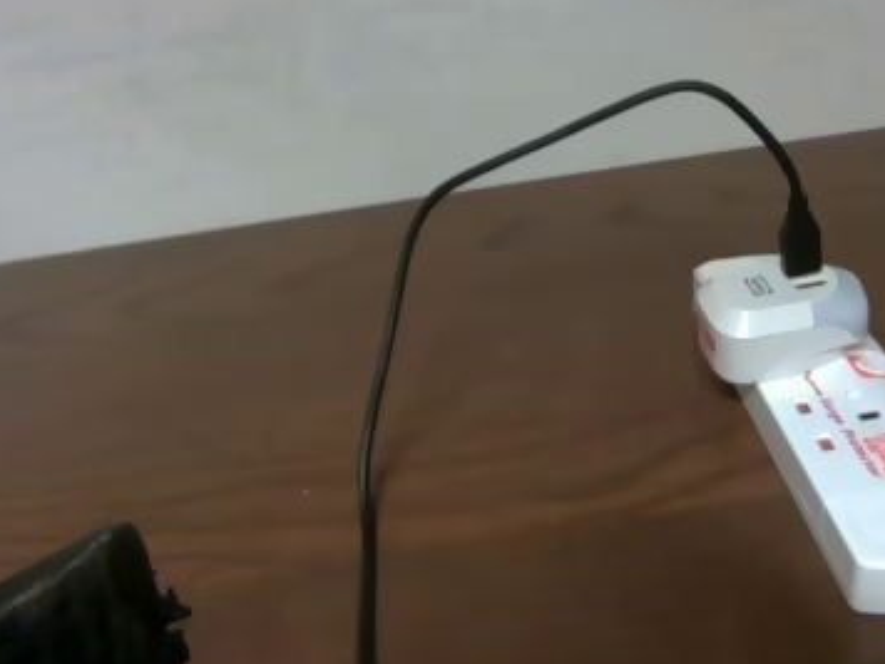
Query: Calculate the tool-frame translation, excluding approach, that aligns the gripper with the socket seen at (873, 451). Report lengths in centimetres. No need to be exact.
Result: right: 12 cm / down: 10 cm
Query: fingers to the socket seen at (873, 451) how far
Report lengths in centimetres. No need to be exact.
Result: about 24 cm
